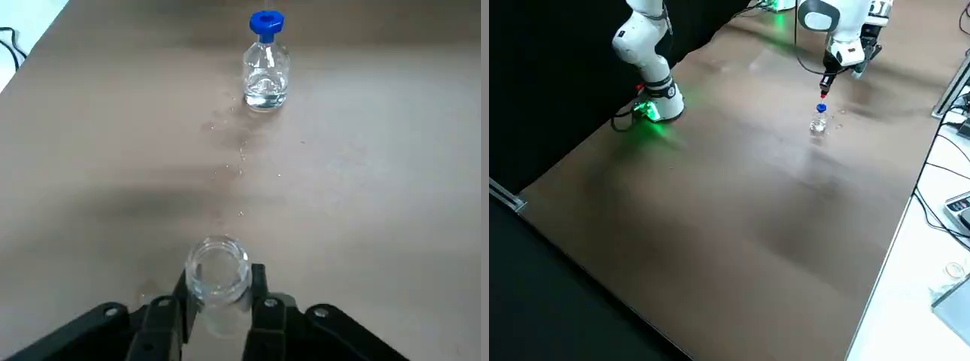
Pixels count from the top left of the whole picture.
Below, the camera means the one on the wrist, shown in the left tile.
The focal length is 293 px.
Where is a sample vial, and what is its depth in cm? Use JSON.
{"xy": [219, 280], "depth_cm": 13.4}
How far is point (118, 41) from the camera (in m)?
0.503
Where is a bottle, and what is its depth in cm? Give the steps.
Location: (265, 66)
Opposite edges: (243, 60), (289, 60)
Size in pixels = 289 - 243 = 46 px
Actual size: about 5.5 cm
Depth = focal length * actual size / size in pixels = 293 * 5.5 / 46 = 35.0 cm
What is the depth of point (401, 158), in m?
0.331
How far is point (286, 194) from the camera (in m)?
0.313
